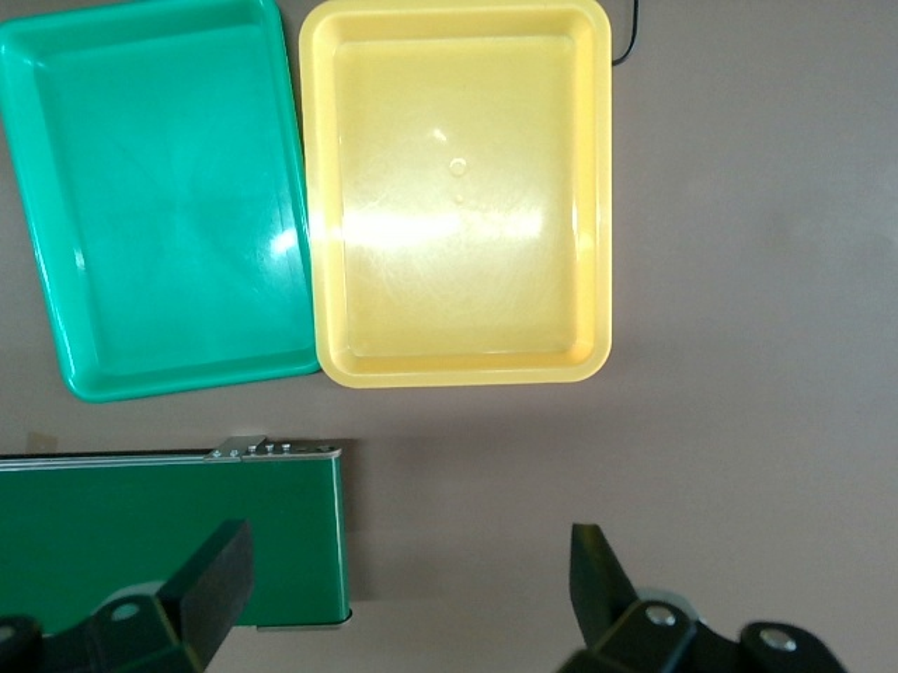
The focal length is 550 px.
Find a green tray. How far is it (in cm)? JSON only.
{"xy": [150, 111], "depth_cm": 49.0}
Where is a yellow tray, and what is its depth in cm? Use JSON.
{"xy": [456, 115], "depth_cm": 49.0}
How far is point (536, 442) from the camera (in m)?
0.53
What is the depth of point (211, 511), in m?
0.46
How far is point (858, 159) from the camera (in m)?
0.49
